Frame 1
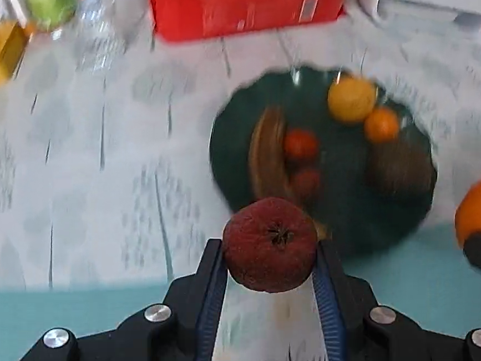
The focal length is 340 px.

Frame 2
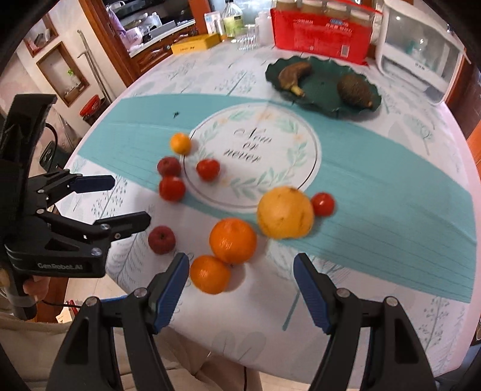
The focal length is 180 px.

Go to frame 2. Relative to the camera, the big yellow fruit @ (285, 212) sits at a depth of 5.9 inches.
